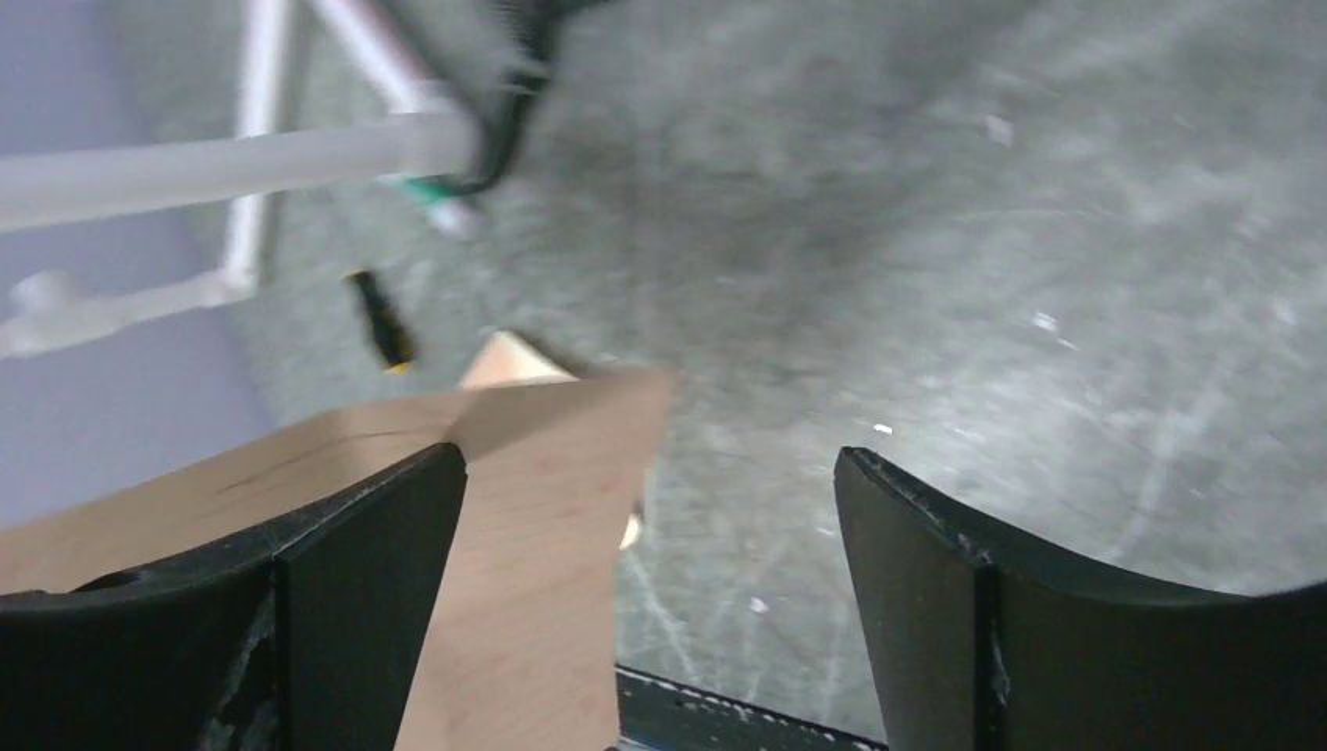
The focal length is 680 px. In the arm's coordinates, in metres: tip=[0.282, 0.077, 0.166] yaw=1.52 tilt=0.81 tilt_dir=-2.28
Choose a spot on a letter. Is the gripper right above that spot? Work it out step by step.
Letter: pixel (534, 515)
Where the gripper would land: (927, 294)
Gap right in the image ≈ -0.042 m
Gap up in the image ≈ -0.034 m
Image right, in the arm's axes = (cos(yaw), sin(yaw)) = (cos(1.52), sin(1.52)) = (0.051, 0.999)
Image up, in the arm's axes = (-sin(yaw), cos(yaw)) = (-0.999, 0.051)
Move = gap right × image right + gap up × image up = -0.042 × (0.051, 0.999) + (-0.034) × (-0.999, 0.051) = (0.032, -0.044) m
Target = tip + move = (0.282, 0.077) + (0.032, -0.044) = (0.314, 0.033) m
Distance to move = √(0.032² + (-0.044)²) = 0.054 m
Lined up (within 0.02 m)? 0.054 ≥ 0.02, so no
